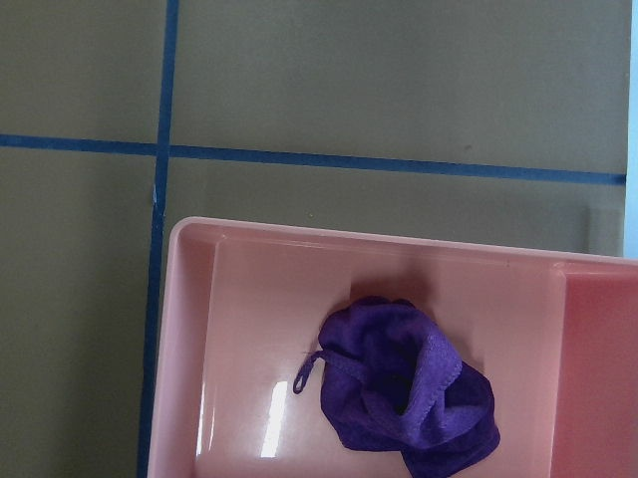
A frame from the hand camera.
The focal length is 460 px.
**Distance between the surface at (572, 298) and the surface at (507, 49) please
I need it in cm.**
22.2cm.

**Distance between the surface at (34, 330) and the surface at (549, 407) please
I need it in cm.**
43.9cm.

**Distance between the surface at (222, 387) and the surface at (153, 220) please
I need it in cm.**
15.2cm.

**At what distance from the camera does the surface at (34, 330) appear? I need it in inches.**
15.0in.

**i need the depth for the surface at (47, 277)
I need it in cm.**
38.2cm.

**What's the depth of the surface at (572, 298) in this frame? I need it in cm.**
39.0cm.

